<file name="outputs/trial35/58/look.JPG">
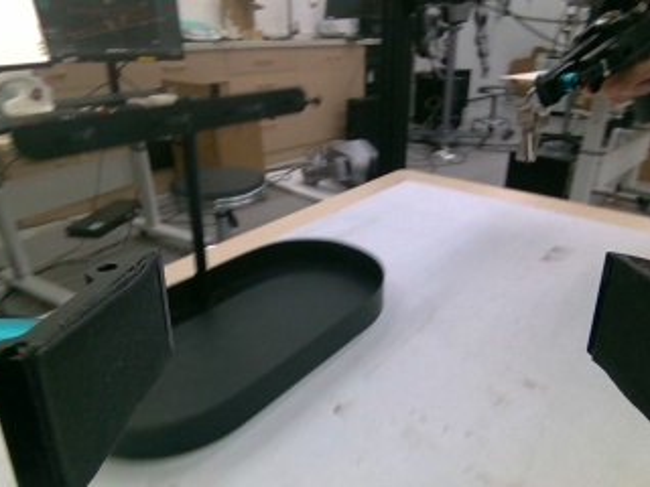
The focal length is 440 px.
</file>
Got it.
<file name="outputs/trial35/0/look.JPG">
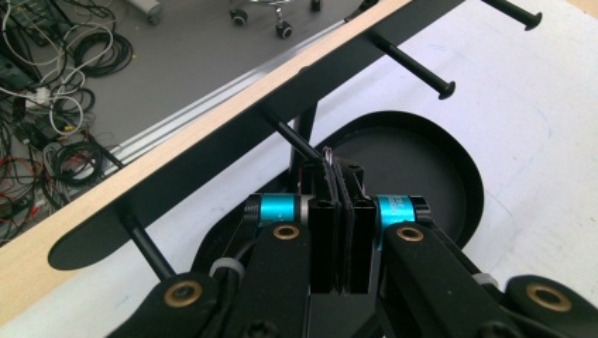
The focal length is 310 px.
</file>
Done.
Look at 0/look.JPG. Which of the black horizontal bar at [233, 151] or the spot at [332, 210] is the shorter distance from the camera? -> The spot at [332, 210]
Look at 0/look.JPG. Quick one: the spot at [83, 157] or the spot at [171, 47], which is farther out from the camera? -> The spot at [171, 47]
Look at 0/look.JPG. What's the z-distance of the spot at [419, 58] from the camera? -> 37.9 centimeters
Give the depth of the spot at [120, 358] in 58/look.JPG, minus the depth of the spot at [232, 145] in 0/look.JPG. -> -4.7 centimeters
